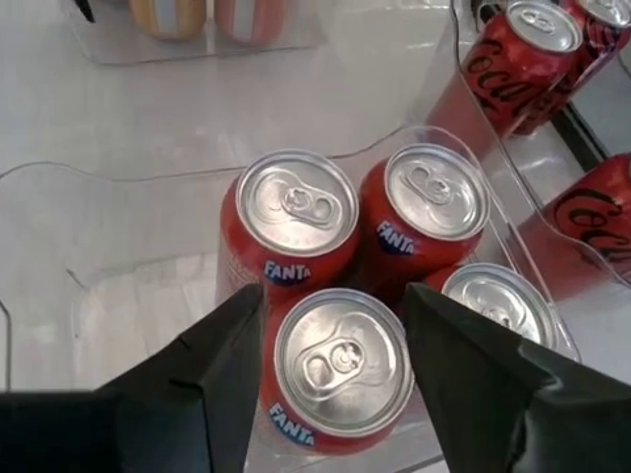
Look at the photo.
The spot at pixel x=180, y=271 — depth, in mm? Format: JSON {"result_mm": 295}
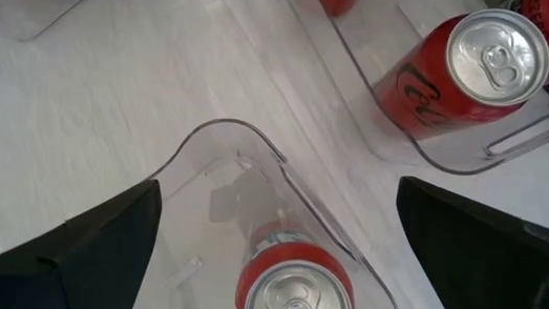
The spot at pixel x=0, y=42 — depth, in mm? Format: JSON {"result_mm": 310}
